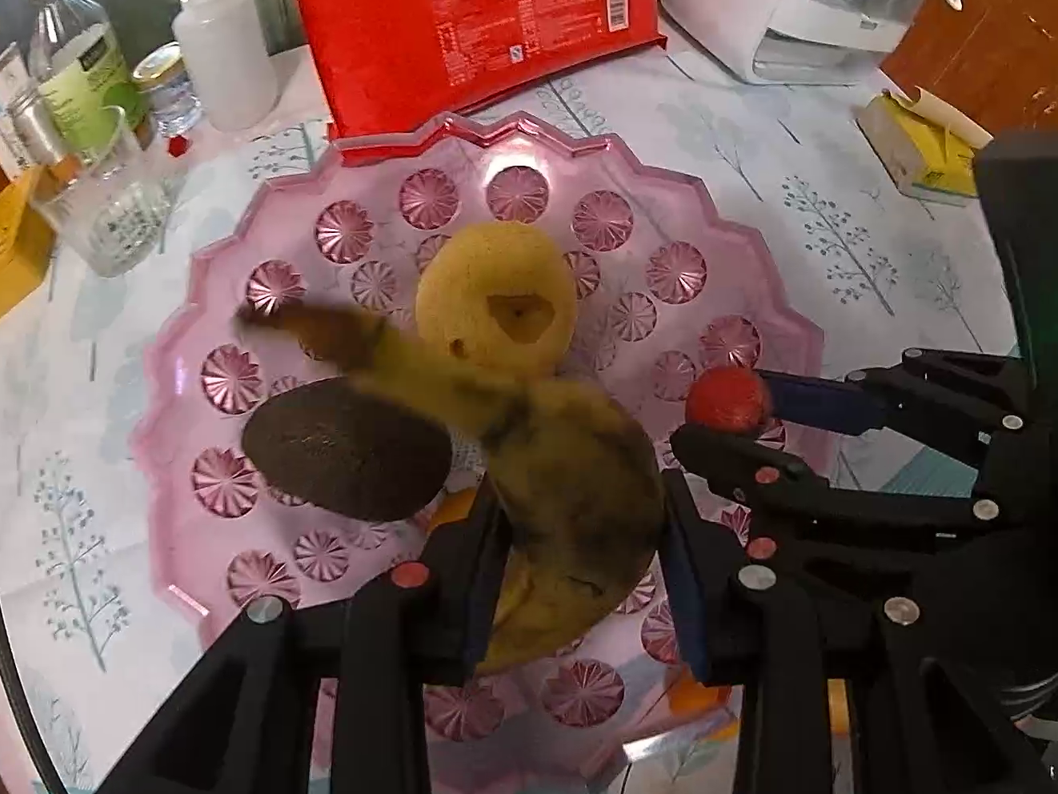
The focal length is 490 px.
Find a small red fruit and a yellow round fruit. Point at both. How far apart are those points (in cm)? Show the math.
Small red fruit: pixel (727, 399), depth ≈ 15.7 cm
Yellow round fruit: pixel (498, 306), depth ≈ 18.4 cm
Gap in the image plane ≈ 8.6 cm
Depth gap = 18.4 - 15.7 = 2.7 cm
Distance = √(gap in the image plane² + depth gap²) = √(8.6² + 2.7²) = 9.0 cm
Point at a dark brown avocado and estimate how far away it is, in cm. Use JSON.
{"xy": [346, 449], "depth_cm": 15.4}
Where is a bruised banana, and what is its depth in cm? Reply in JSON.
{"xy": [570, 458], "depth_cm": 8.8}
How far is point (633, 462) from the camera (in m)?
0.097
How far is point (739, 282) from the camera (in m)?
0.209
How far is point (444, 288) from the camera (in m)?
0.178
